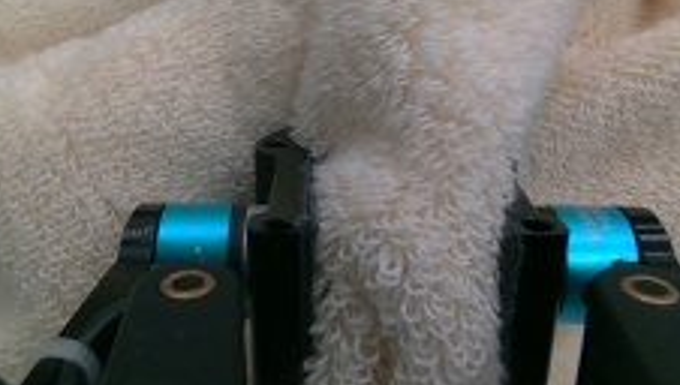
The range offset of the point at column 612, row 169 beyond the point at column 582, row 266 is 4.1 centimeters.
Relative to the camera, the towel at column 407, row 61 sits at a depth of 9.0 centimeters.
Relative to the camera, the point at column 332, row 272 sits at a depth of 8.3 centimeters.
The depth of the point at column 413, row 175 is 8.6 centimeters.
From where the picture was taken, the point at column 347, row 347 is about 8.3 centimeters away.
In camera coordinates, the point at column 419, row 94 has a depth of 8.9 centimeters.
